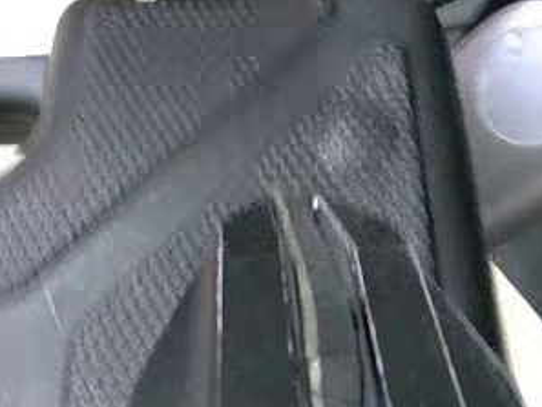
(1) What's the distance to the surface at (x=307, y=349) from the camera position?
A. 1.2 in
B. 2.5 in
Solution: B
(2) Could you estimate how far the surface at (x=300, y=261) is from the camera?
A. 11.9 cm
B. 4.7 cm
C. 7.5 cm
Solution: C
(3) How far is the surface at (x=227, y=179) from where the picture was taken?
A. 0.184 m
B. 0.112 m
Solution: B
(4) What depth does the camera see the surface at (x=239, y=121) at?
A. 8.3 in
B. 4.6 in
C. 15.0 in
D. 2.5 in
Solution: B
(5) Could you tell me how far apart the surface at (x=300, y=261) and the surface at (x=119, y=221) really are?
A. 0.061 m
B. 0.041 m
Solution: B
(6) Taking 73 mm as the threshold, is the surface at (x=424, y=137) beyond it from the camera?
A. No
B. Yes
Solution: B
